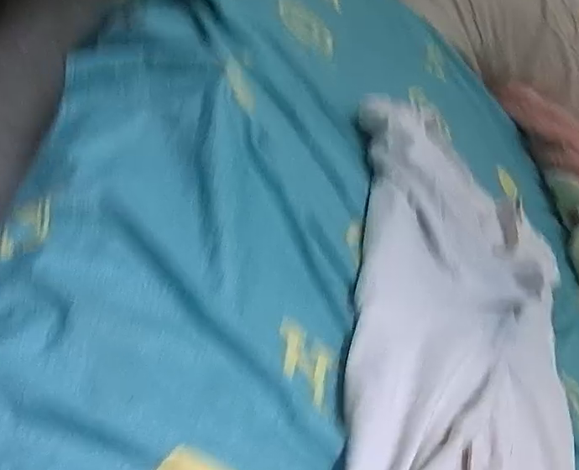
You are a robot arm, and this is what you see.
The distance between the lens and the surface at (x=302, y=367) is 34.0 cm.
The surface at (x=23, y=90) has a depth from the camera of 91.6 cm.
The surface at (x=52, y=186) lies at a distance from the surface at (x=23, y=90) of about 66.5 cm.
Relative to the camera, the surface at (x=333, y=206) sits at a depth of 45.3 cm.
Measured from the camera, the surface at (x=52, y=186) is 34.9 cm away.
